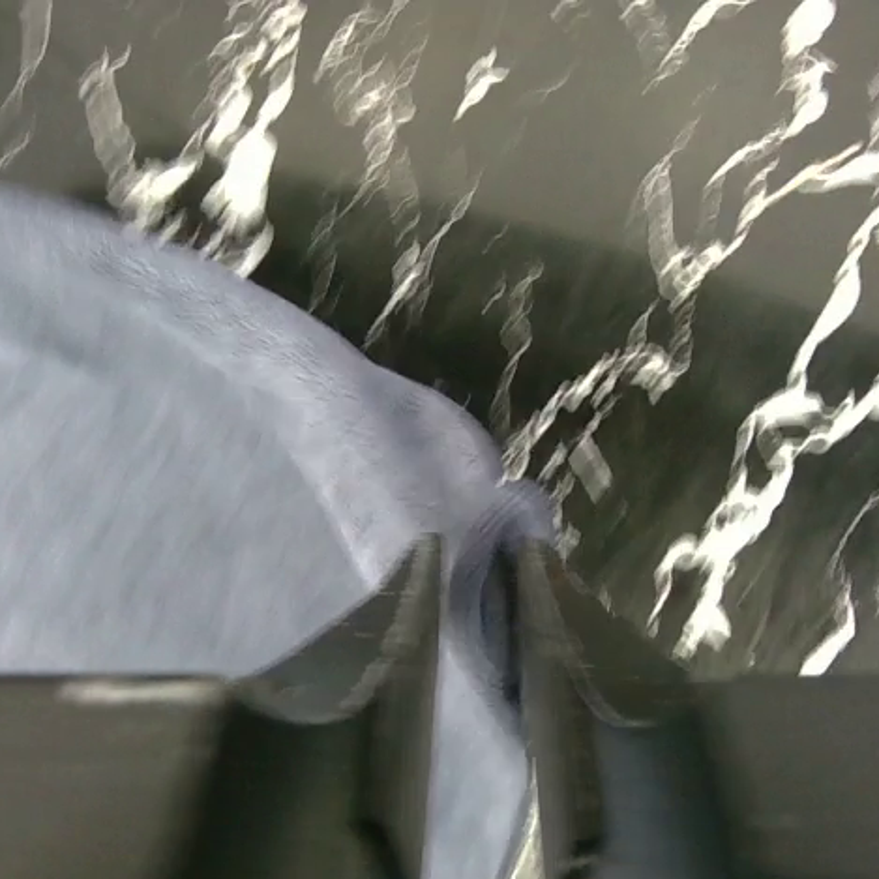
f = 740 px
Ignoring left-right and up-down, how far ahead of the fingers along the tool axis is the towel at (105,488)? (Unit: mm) Approximately 77 millimeters
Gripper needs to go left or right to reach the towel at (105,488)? Left
